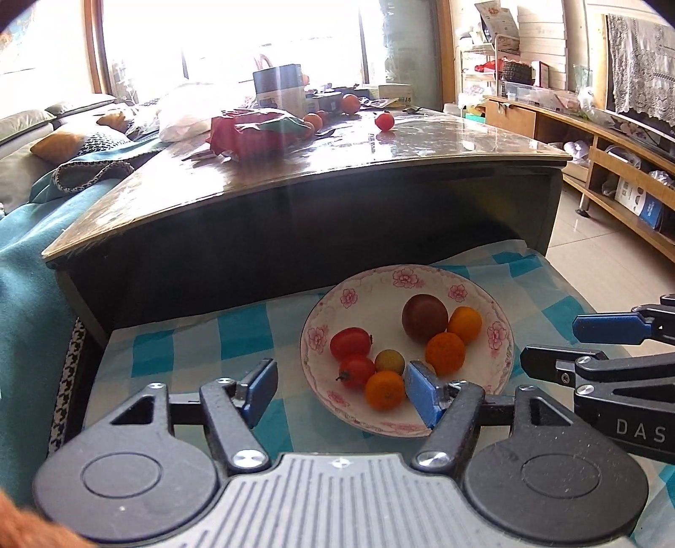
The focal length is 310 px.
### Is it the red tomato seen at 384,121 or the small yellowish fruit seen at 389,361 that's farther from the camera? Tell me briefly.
The red tomato is further away.

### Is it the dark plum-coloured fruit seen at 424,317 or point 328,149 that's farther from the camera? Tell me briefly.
Point 328,149 is further away.

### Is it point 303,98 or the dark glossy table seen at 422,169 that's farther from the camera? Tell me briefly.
Point 303,98 is further away.

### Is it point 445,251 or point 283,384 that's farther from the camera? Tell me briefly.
Point 445,251 is further away.

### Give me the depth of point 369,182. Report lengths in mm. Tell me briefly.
269 millimeters or so.

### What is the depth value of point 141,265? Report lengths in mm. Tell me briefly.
Estimated at 269 millimeters.

